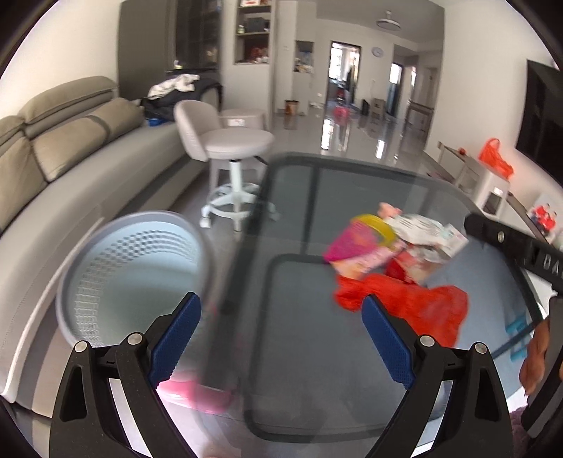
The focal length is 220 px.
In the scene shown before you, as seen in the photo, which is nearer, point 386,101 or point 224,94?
point 224,94

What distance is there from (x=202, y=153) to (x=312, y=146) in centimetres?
179.8

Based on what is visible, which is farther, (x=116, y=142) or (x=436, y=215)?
(x=116, y=142)

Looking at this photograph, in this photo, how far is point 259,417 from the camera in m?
0.15

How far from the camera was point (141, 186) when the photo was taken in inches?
24.66

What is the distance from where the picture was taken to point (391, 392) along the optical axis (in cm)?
16.6

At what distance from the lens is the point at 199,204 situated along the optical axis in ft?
3.69

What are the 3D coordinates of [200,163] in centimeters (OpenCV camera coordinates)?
(-45.8, -40.7, 111.7)

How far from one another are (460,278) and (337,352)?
0.29 meters

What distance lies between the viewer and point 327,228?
0.37m

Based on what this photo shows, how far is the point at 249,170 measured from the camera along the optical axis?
3.909ft

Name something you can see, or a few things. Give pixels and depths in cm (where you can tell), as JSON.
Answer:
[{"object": "grey sofa", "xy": [70, 169]}, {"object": "perforated grey waste basket", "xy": [133, 267], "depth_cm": 34.8}, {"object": "white swivel stool", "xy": [232, 148], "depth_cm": 70.5}]

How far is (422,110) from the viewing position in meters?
3.10

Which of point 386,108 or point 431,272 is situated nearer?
point 431,272

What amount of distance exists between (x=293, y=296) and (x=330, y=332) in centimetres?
6.6

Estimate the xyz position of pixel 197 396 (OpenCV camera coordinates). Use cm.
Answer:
(-8.2, 15.5, 15.4)

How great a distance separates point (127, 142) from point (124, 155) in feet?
0.92

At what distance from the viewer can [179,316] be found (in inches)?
3.23
